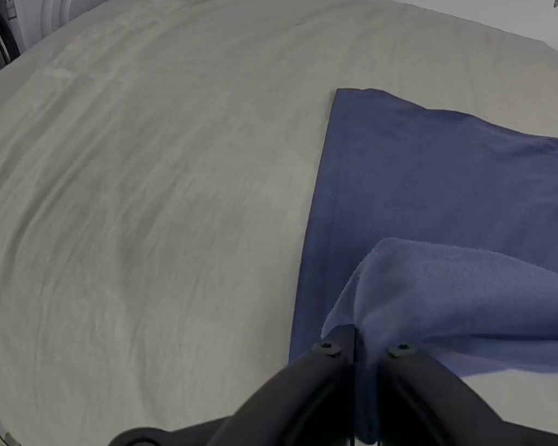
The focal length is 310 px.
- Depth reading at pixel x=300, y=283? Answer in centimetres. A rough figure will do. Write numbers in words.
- twenty-two centimetres
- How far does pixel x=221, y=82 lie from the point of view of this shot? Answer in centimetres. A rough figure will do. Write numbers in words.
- thirty-eight centimetres
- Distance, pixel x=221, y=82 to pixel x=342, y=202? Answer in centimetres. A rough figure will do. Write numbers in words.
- twenty-four centimetres
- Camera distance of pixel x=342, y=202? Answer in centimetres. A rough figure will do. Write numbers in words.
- twenty-six centimetres
